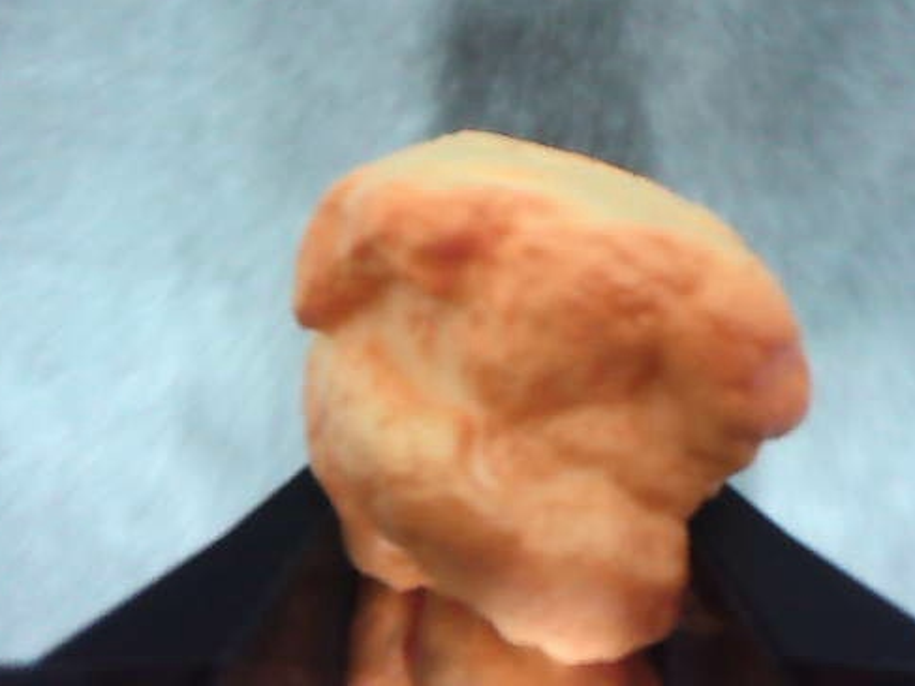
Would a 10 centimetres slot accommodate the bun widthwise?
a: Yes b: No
a
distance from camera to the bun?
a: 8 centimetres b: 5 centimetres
a
